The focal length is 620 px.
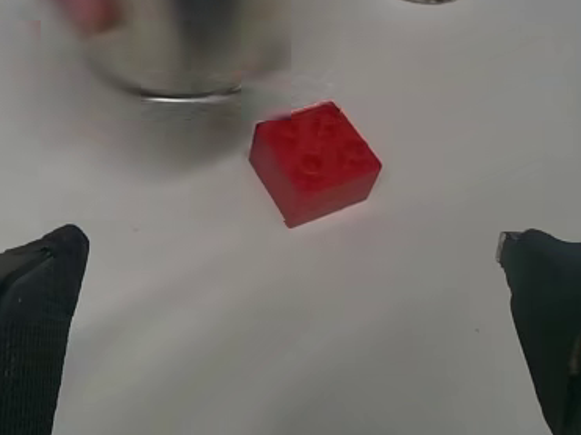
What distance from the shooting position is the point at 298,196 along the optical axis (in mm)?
196

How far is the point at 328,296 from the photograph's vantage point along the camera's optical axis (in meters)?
0.196

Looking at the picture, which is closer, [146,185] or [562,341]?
[562,341]

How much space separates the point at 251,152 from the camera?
0.217 m

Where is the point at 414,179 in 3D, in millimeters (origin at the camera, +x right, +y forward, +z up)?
(44, 228, 14)

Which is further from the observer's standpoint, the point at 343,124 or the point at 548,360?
the point at 343,124

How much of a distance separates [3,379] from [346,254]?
0.482ft

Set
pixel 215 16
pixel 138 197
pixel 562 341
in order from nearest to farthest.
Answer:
pixel 562 341 → pixel 215 16 → pixel 138 197

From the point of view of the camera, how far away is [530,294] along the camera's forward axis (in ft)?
0.308

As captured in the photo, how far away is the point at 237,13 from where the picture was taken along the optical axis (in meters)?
0.154

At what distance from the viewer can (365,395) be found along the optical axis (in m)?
0.177

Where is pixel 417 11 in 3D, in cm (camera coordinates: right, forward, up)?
(5.8, 28.6, 9.5)

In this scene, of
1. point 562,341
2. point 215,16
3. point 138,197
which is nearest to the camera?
point 562,341

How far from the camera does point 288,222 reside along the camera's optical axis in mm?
207

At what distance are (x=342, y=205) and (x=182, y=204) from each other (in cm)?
5.4

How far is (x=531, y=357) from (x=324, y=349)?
0.318ft

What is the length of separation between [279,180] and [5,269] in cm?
13.4

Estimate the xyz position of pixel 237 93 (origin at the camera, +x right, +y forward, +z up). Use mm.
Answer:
(-21, 237, 48)

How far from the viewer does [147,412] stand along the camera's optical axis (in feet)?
0.541

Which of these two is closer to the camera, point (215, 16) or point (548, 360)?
point (548, 360)

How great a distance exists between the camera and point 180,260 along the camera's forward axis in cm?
19.5

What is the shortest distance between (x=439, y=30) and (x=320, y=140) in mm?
111

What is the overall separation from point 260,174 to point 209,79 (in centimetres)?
5.4
